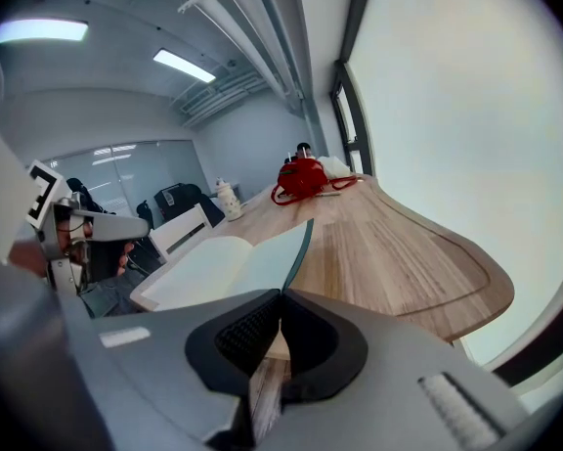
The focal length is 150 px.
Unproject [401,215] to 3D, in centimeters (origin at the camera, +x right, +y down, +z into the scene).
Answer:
(26.8, -1.8, 27.8)

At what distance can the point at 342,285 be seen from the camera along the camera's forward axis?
0.187 metres

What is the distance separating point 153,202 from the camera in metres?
2.329

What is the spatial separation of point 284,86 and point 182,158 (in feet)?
9.366

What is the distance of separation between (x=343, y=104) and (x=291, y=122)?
156.8 centimetres

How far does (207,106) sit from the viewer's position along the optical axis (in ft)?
8.464

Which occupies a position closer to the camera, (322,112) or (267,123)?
(322,112)

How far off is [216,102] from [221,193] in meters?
3.443

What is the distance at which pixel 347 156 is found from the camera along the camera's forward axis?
2.073 meters

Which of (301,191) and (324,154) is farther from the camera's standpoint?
(324,154)

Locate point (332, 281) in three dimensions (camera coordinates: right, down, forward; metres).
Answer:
(0.073, 0.080, 0.199)

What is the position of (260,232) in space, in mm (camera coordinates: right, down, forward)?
(-62, 20, 433)

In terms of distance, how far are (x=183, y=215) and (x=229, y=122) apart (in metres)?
3.546

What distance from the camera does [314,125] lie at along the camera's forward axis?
2.479 metres

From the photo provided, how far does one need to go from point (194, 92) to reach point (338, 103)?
3177 millimetres

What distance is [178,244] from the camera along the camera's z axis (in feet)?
2.131

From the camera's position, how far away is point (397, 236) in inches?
8.99

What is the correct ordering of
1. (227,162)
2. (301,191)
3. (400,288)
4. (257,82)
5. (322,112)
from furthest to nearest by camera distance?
(227,162) → (257,82) → (322,112) → (301,191) → (400,288)

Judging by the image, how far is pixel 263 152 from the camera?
3.245 m

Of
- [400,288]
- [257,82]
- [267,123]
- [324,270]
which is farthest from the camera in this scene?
[267,123]

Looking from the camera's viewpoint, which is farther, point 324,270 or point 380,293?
point 324,270

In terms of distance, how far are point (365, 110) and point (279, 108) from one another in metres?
2.452

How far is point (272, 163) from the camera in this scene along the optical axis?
3.334 m
